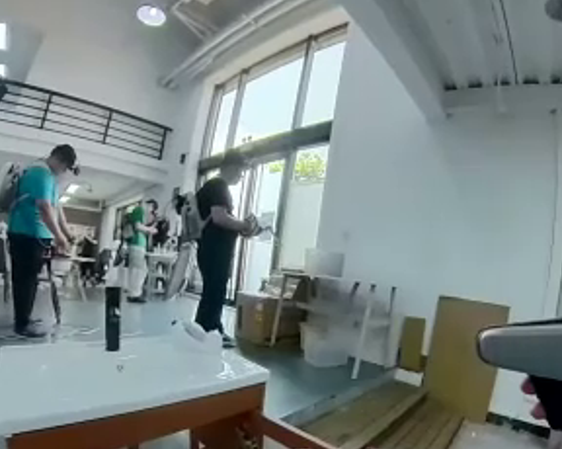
### For this image, determine the depth of the point at <250, 116>. [feet] Round it.
17 ft

### What's the distance to the point at <145, 284> from the camera position? [feet] Round it.
15 ft

### Looking at this photo, what's the depth of the point at <389, 403>? [feet] Round it.
6 ft

